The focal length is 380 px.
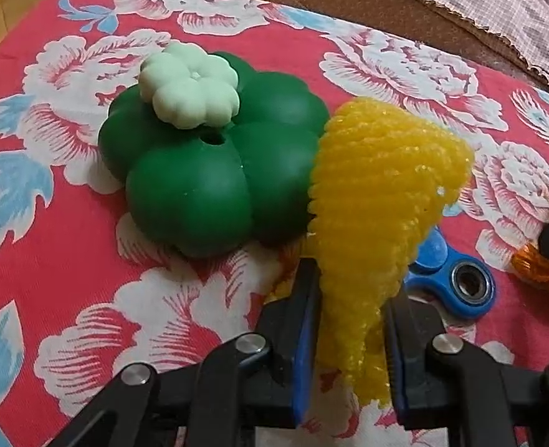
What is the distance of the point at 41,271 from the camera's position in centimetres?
12.0

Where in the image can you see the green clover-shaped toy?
(216, 160)

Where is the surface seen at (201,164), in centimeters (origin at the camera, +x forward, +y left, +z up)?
(12.2, 2.4, 1.8)

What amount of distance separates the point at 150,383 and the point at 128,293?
58mm

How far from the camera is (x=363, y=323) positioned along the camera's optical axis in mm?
99

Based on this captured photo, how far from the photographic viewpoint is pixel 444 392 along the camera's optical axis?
0.067 metres

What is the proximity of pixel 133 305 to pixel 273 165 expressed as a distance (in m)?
0.068

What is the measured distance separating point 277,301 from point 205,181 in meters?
0.046

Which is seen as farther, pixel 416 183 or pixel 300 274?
pixel 300 274

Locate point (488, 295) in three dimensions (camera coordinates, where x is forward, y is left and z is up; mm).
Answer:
(139, -86, -32)

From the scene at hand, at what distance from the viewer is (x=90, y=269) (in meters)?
0.125

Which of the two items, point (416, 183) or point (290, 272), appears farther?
point (290, 272)

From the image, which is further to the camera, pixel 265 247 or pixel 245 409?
pixel 265 247

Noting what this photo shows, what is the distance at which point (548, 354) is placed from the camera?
0.136 metres

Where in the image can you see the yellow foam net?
(378, 197)

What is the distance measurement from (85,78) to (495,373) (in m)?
0.203

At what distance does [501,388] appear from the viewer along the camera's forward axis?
2.32 inches

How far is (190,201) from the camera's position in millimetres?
120

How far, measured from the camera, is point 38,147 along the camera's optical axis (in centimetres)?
14.4
